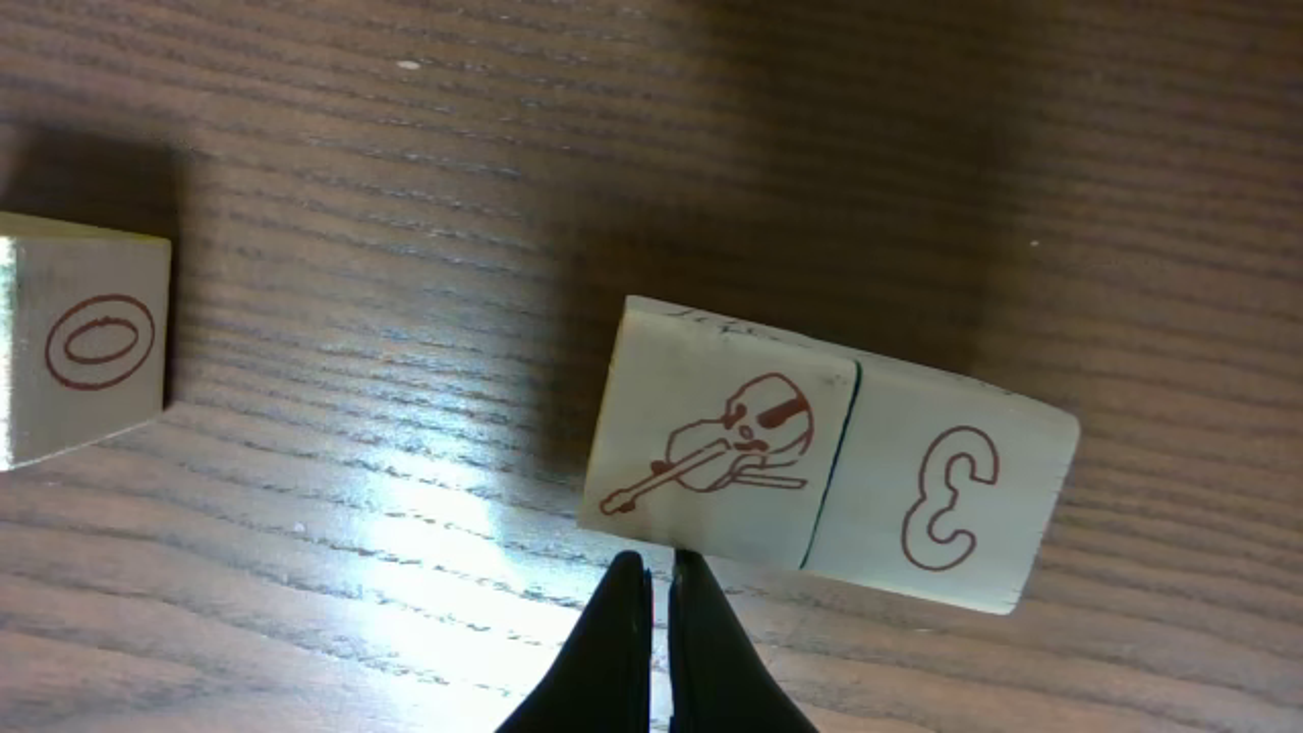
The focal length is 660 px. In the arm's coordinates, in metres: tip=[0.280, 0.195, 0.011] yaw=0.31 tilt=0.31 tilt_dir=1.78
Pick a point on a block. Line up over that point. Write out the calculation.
Block: pixel (84, 273)
Spot straight below the gripper: (641, 542)
Error right in the image ≈ -0.077 m
Error up in the image ≈ 0.048 m
Image right, in the arm's axes = (cos(yaw), sin(yaw)) = (cos(0.31), sin(0.31)) = (0.952, 0.305)
Image up, in the arm's axes = (-sin(yaw), cos(yaw)) = (-0.305, 0.952)
Move = error right * image right + error up * image up = -0.077 * (0.952, 0.305) + 0.048 * (-0.305, 0.952) = (-0.088, 0.022) m
Goal = tip + move = (0.280, 0.195) + (-0.088, 0.022) = (0.192, 0.217) m
Distance to move = sqrt((-0.088)^2 + 0.022^2) = 0.091 m
Lined up before moving (within 0.02 m)? 0.091 >= 0.02, so no
